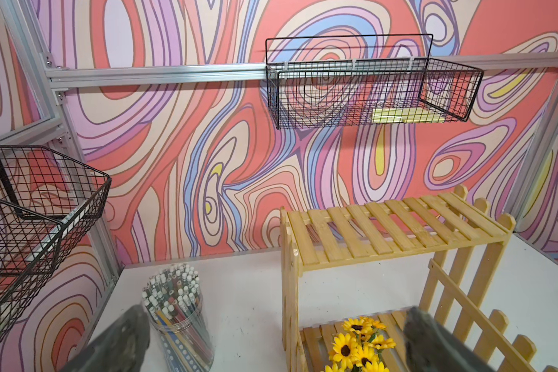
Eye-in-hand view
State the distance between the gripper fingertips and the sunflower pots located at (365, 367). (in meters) Around 0.288 m.
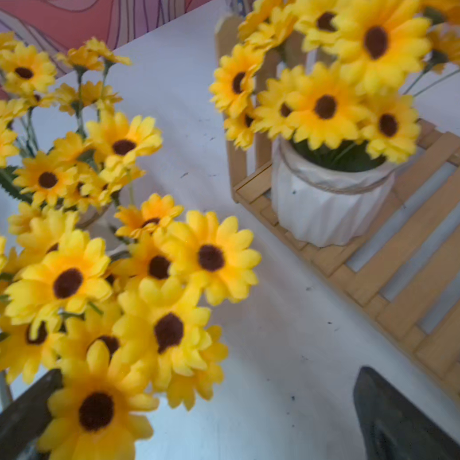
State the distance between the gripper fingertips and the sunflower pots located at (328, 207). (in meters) Around 0.154 m.
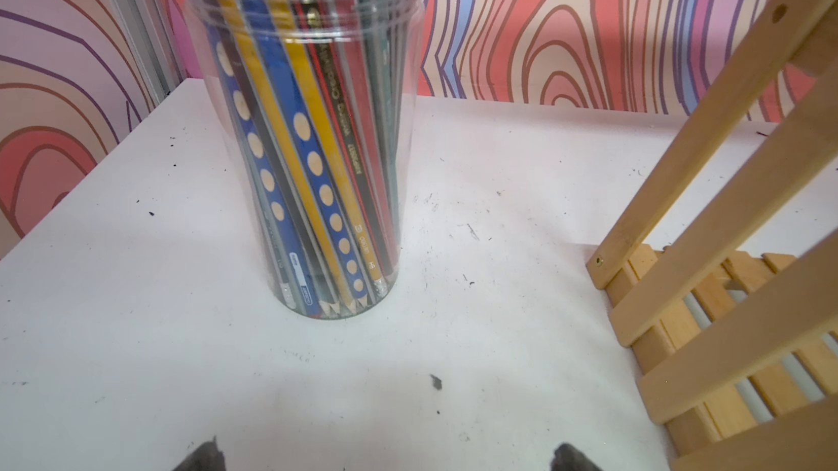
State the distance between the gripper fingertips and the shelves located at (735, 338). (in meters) Around 0.147 m.
